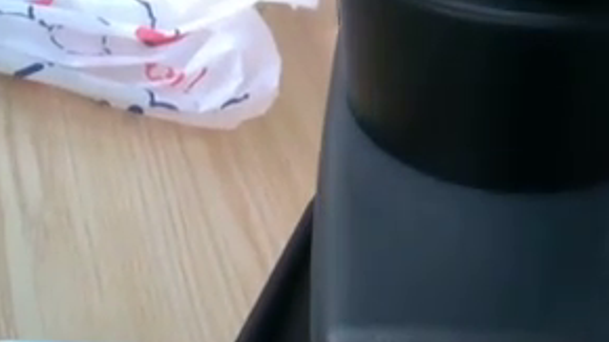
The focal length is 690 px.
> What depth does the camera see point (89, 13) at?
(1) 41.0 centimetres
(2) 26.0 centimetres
2
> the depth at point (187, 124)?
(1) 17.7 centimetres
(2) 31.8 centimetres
2
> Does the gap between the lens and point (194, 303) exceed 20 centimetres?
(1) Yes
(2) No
1
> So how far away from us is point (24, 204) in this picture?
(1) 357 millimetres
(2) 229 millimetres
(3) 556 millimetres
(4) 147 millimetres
2
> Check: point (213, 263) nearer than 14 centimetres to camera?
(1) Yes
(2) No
2
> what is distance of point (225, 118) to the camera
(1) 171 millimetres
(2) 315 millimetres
2
